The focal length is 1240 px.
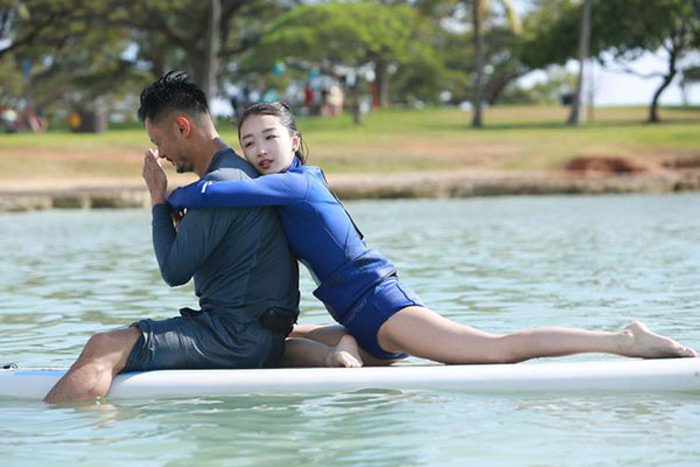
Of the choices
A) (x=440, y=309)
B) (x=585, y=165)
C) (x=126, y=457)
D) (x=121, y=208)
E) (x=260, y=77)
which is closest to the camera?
(x=126, y=457)

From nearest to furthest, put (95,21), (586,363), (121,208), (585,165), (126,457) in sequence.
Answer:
(126,457) < (586,363) < (121,208) < (585,165) < (95,21)

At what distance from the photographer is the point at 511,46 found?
5338 centimetres

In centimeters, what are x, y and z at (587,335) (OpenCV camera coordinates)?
(92, 39, 480)

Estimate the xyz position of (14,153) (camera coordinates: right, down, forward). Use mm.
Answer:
(-7337, -1748, 27156)

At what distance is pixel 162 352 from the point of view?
192 inches

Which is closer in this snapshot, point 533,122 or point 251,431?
point 251,431

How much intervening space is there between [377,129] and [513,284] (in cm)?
2661

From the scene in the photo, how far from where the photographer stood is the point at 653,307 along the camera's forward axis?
7.64 m

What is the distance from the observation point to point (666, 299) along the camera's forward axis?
798cm

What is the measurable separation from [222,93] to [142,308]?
47.1 m

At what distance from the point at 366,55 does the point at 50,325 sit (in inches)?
1656

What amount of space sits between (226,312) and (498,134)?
2777 cm

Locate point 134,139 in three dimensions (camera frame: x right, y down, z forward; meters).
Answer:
(-5.31, -2.32, 30.64)

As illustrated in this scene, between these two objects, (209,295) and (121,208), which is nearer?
(209,295)

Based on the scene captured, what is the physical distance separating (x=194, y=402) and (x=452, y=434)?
3.68 ft

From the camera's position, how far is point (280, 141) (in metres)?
4.92

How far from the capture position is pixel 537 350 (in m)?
4.86

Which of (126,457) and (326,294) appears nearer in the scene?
(126,457)

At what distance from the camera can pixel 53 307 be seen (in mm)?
8258

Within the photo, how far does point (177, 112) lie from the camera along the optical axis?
15.8 ft

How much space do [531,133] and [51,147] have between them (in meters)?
12.1

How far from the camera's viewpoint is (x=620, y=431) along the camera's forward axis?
4.25 m
